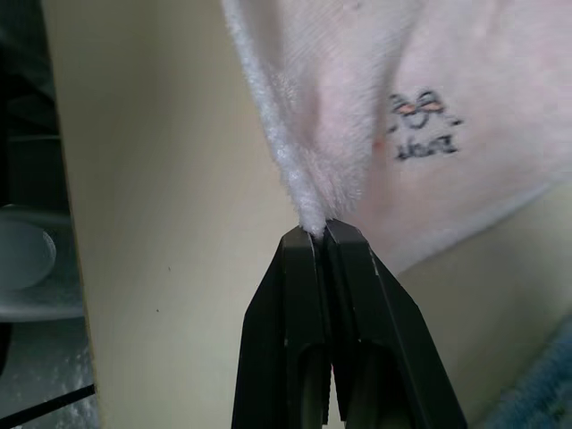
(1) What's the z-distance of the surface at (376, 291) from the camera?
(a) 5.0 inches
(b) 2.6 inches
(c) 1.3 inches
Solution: (b)
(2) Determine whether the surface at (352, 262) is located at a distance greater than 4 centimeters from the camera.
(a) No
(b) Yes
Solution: (b)
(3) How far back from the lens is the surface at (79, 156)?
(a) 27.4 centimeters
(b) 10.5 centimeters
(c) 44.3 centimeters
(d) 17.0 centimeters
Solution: (d)
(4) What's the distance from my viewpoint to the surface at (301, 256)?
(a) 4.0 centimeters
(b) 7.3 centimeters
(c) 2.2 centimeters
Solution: (b)
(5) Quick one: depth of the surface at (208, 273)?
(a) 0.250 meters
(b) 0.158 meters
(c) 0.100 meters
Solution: (b)
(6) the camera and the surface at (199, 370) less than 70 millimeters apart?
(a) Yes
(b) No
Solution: (b)
